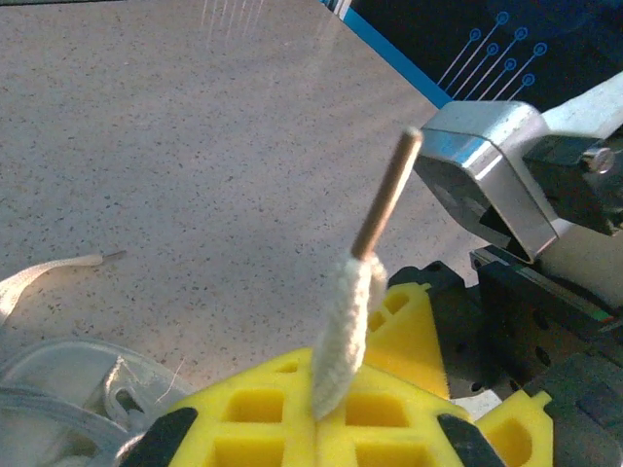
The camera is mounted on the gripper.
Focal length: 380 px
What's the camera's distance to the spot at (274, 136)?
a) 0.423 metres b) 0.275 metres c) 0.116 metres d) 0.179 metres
a
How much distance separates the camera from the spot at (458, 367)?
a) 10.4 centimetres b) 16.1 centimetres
b
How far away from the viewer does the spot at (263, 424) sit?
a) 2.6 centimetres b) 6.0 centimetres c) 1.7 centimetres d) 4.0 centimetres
b
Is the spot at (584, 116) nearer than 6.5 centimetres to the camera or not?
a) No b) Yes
a
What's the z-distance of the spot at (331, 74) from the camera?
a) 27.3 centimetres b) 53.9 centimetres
b
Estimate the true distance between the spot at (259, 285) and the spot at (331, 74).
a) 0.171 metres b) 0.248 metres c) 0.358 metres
c
